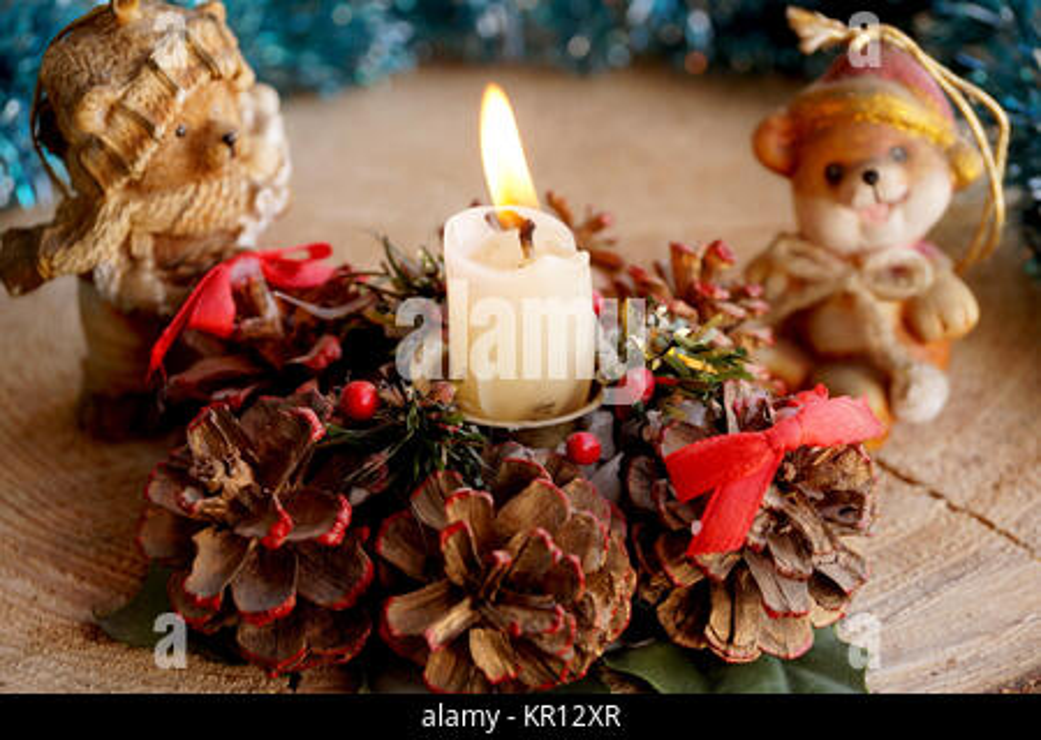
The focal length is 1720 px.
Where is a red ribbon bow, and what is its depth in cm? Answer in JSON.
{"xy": [759, 463], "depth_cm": 29.9}
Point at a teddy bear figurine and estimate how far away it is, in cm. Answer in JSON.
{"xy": [868, 234], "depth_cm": 37.5}
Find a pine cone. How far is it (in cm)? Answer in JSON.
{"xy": [260, 535], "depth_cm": 29.3}
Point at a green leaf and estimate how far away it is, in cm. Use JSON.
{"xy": [743, 676], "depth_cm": 30.8}
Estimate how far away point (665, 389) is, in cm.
32.8
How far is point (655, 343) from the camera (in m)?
0.33
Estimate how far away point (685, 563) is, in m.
0.30
